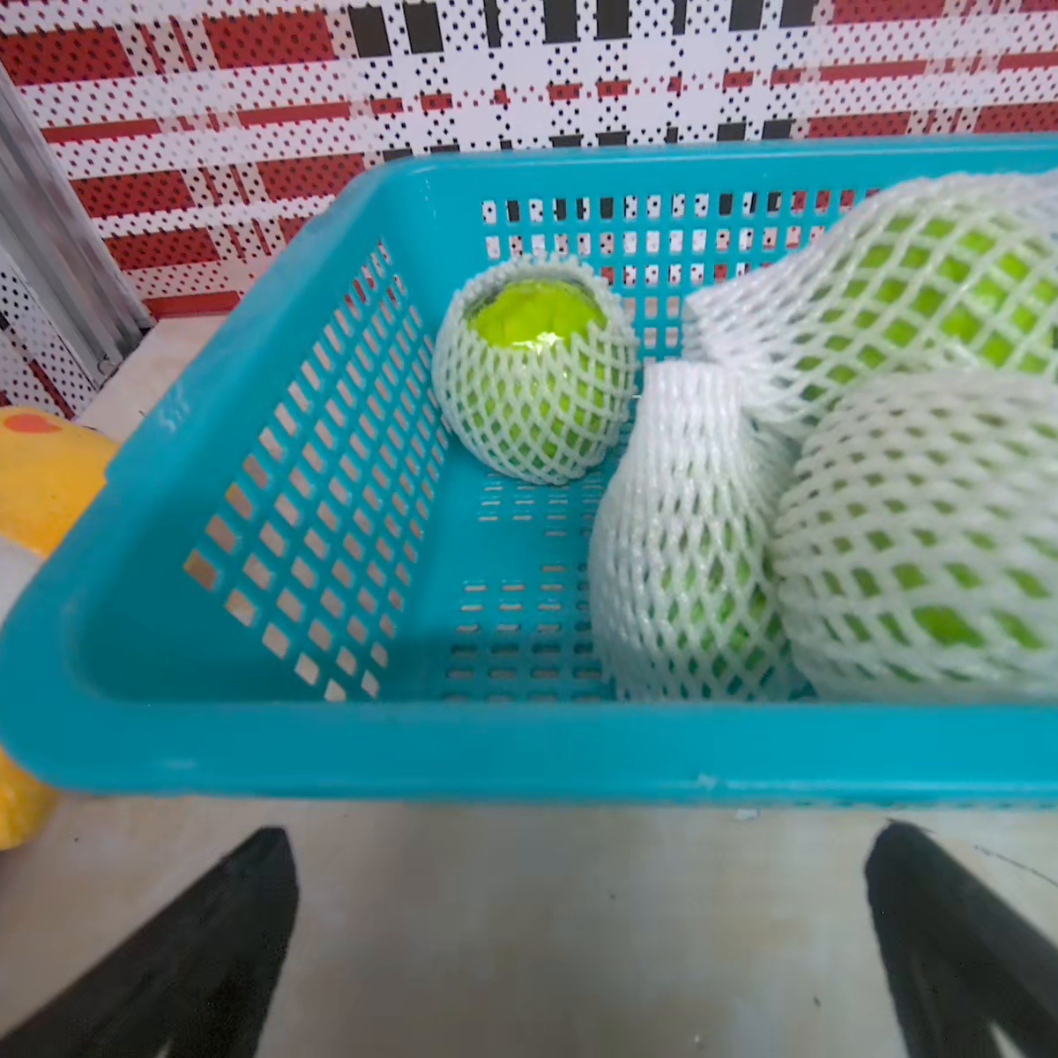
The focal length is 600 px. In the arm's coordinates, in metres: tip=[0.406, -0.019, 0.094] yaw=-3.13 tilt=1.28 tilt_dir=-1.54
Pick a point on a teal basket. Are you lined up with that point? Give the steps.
Teal basket: pixel (548, 752)
Where the gripper would land if lowered vertically: (582, 859)
Error right in the picture ≈ -0.003 m
Error up in the picture ≈ 0.005 m
Picture right, in the arm's axes = (cos(yaw), sin(yaw)) = (cos(-3.13), sin(-3.13)) = (-1.000, -0.012)
Picture up, in the arm's axes = (-sin(yaw), cos(yaw)) = (0.012, -1.000)
Move = error right * picture right + error up * picture up = -0.003 * (-1.000, -0.012) + 0.005 * (0.012, -1.000) = (0.003, -0.005) m
New position = tip + move = (0.406, -0.019) + (0.003, -0.005) = (0.409, -0.024) m
Length of the move = sqrt(0.003^2 + (-0.005)^2) = 0.006 m
Lined up (within 0.02 m)? 0.006 < 0.02, so yes
